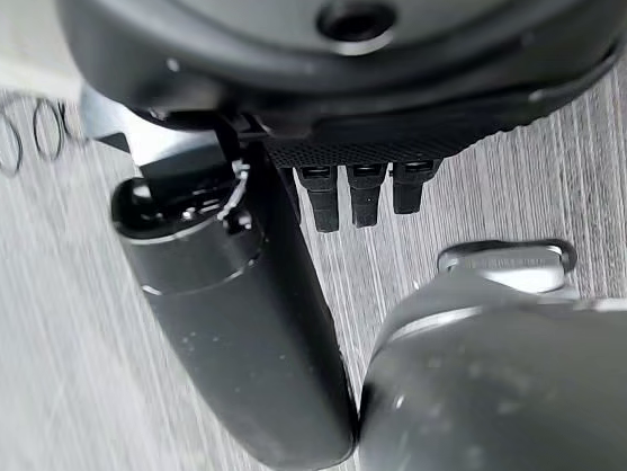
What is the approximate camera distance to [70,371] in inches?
39.47

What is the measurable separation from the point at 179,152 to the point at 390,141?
41 millimetres

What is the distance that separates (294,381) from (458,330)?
6.2 cm

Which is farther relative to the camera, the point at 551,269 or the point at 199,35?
the point at 551,269

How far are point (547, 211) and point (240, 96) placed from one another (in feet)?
1.908

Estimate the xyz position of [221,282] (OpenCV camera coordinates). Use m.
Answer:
(-0.018, 0.009, 0.068)

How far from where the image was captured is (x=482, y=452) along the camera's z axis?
7.0 centimetres

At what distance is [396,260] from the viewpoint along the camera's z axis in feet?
1.969

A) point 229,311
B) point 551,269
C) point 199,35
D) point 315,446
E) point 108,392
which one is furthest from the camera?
point 108,392

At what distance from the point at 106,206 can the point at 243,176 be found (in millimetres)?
925

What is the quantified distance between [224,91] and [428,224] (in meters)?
0.557

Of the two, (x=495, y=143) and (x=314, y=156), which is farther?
(x=495, y=143)

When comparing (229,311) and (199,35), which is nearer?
(199,35)

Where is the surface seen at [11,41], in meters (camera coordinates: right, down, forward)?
(-0.323, -0.208, 0.377)

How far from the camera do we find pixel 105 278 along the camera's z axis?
0.891m

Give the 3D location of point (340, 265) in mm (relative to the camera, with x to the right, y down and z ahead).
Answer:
(52, 57, 642)

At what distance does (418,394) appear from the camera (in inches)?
3.65

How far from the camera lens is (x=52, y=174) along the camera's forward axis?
2.975 feet

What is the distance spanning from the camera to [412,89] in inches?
2.14

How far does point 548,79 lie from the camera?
0.180 feet

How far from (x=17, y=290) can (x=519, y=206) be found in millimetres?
1338

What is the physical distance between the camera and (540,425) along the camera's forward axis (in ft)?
0.226

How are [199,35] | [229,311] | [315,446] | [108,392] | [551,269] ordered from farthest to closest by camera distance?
[108,392] > [551,269] > [315,446] > [229,311] > [199,35]
